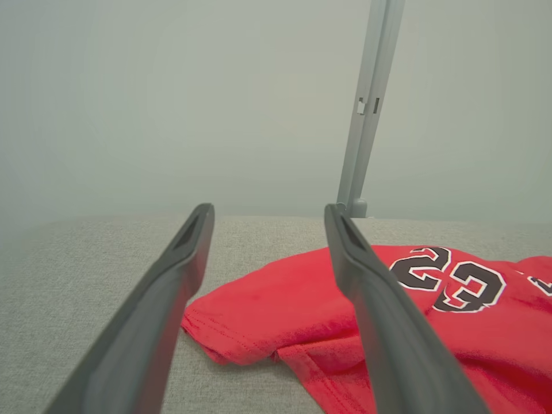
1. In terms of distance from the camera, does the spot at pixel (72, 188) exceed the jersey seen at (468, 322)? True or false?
true
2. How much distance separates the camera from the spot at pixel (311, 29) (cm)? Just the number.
54.1
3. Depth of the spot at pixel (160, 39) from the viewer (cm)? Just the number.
52.3
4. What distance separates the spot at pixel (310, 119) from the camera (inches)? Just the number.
24.6
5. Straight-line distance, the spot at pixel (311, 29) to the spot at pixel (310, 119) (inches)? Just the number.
6.9
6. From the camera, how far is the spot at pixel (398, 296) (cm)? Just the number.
7.0
